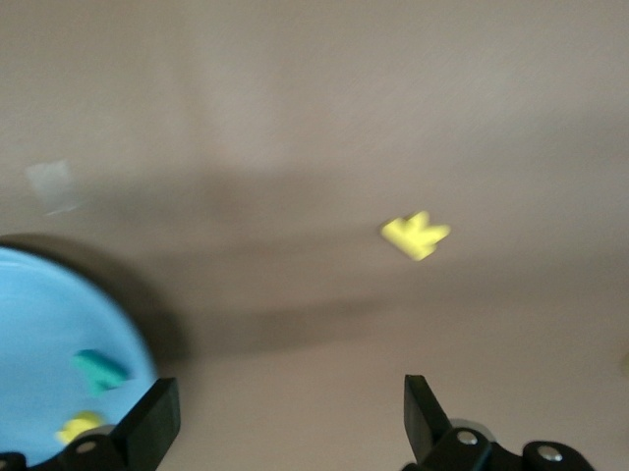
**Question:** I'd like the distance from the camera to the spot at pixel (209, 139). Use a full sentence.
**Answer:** From the lens, the spot at pixel (209, 139) is about 0.227 metres away.

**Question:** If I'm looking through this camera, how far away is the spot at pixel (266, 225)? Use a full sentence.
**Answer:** Judging by eye, the spot at pixel (266, 225) is 0.241 metres from the camera.

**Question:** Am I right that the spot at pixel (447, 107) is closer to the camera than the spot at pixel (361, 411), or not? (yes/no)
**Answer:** Yes.

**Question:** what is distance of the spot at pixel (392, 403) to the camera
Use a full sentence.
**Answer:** The distance between the lens and the spot at pixel (392, 403) is 0.275 metres.

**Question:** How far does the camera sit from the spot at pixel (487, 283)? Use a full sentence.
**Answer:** The camera is separated from the spot at pixel (487, 283) by 0.255 metres.

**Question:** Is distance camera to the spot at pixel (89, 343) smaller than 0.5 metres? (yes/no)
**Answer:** Yes.

